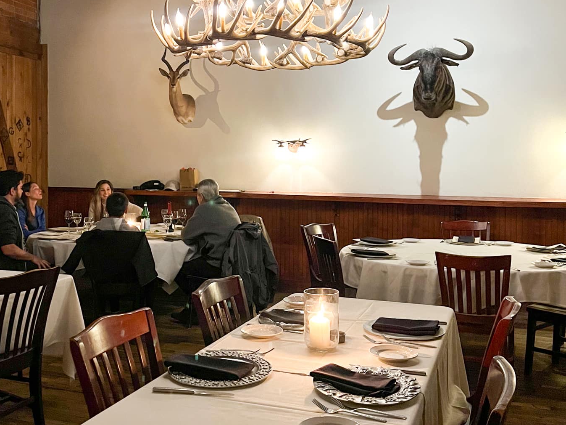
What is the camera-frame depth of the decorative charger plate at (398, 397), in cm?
182.7
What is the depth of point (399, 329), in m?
2.393
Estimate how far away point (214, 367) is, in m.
1.956
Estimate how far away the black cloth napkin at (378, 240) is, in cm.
503.1
